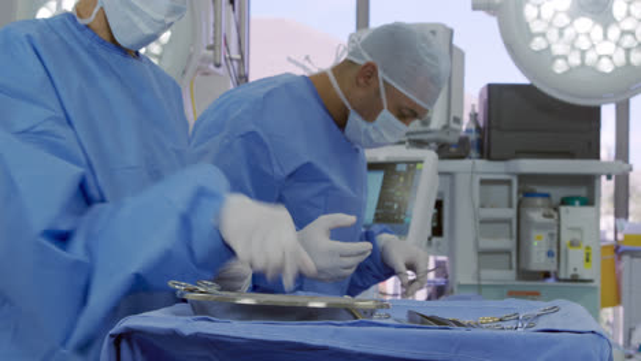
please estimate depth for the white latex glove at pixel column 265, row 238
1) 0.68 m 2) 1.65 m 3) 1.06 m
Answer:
2
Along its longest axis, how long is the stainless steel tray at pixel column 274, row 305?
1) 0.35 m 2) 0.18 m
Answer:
1
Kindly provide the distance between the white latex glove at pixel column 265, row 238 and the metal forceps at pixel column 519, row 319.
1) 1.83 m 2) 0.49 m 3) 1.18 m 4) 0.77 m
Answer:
2
